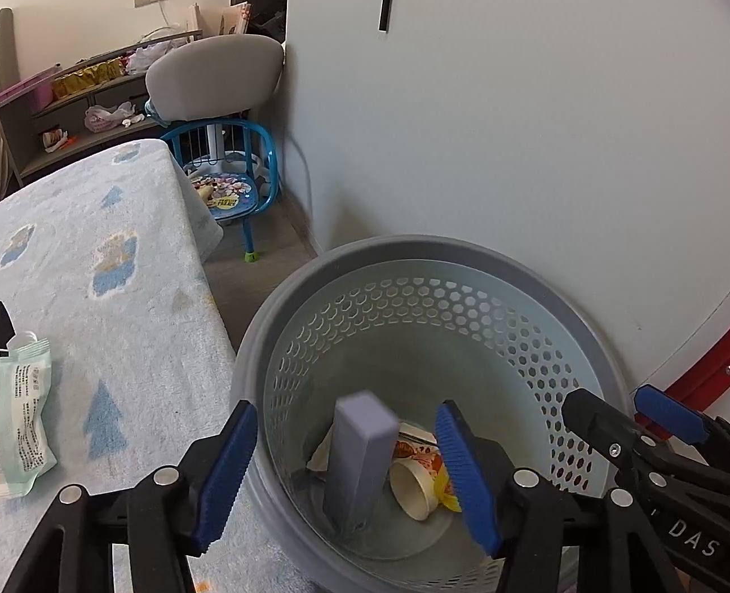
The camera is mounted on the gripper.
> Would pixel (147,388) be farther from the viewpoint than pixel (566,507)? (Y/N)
Y
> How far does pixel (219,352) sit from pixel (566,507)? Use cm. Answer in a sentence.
The distance of pixel (566,507) from pixel (219,352) is about 20.3 centimetres.
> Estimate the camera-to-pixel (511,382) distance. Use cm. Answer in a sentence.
Pixel (511,382) is at a depth of 30.5 centimetres.
